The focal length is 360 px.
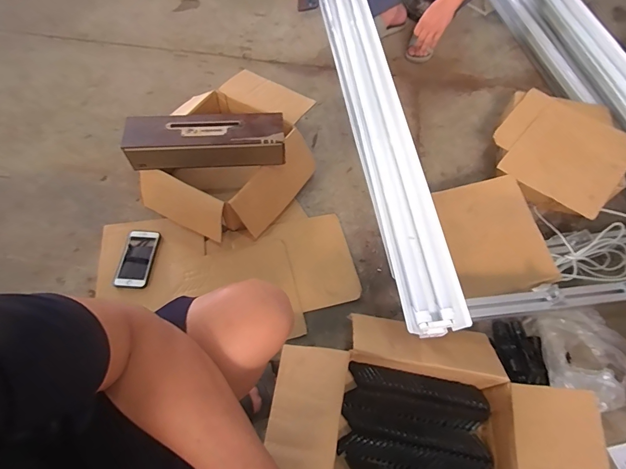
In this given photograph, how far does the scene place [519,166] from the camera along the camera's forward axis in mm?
973

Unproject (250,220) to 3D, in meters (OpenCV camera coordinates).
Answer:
(-0.162, -0.036, 0.952)

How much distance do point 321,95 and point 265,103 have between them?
0.988 ft

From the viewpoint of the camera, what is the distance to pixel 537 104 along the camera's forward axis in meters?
1.069

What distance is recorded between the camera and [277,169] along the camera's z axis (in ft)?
3.062

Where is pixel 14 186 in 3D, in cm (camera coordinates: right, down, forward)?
(-89.6, -14.4, 109.5)

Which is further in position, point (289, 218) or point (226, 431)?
point (289, 218)

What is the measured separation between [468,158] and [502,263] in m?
0.413

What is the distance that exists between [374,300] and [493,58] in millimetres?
1179

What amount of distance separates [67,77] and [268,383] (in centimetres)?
130.8

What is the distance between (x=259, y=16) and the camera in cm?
148.0

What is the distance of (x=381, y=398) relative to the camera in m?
0.770

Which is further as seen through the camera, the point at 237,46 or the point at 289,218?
the point at 237,46

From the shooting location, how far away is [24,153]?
1.148 metres

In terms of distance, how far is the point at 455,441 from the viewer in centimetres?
74.0

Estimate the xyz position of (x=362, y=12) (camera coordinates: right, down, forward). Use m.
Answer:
(0.163, -0.735, 1.206)

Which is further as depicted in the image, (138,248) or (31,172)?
(31,172)

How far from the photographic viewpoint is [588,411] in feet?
2.045

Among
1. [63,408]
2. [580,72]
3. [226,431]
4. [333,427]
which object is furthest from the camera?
[580,72]

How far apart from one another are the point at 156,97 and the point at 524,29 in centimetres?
140.9

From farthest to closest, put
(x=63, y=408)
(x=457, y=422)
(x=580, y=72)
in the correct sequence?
1. (x=580, y=72)
2. (x=457, y=422)
3. (x=63, y=408)

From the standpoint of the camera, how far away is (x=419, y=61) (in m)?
1.355

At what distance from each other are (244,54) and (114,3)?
0.614 m
